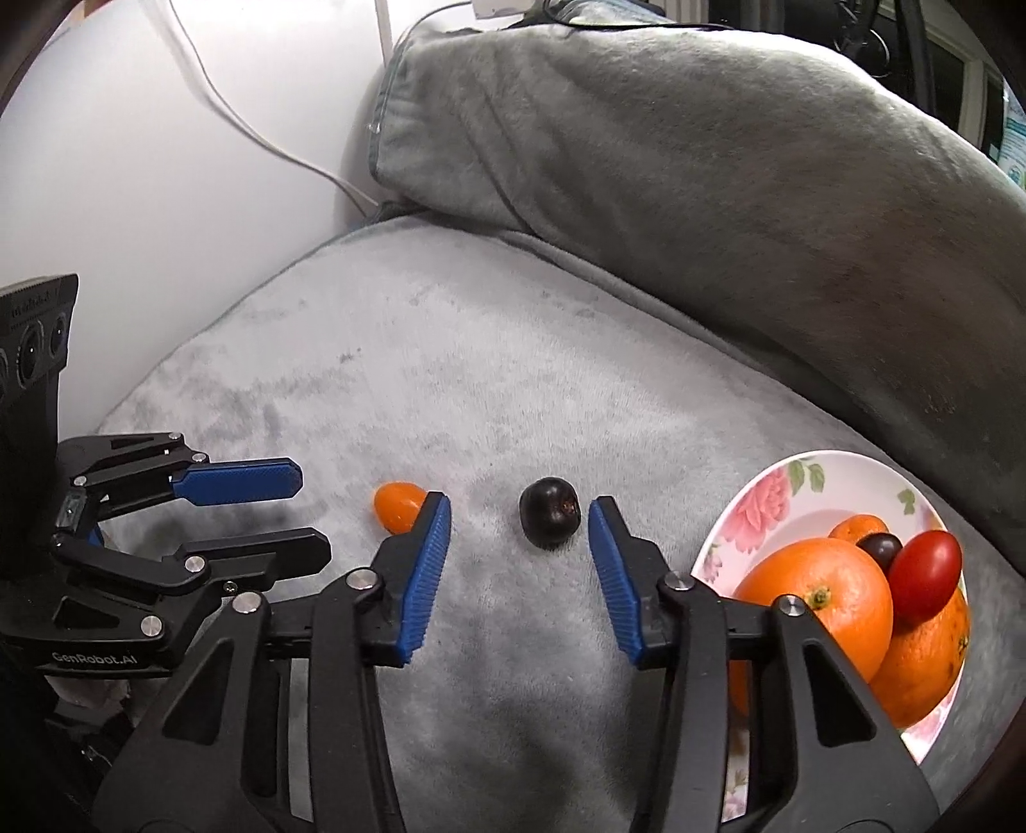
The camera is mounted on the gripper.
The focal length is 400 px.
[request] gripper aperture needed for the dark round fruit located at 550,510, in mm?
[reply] About 25 millimetres
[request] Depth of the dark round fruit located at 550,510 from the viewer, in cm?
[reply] About 15.2 centimetres
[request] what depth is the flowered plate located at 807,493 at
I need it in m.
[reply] About 0.141 metres
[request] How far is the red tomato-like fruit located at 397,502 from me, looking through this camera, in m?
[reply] About 0.161 metres
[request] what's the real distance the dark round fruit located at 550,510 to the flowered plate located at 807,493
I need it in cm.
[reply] About 12.0 centimetres
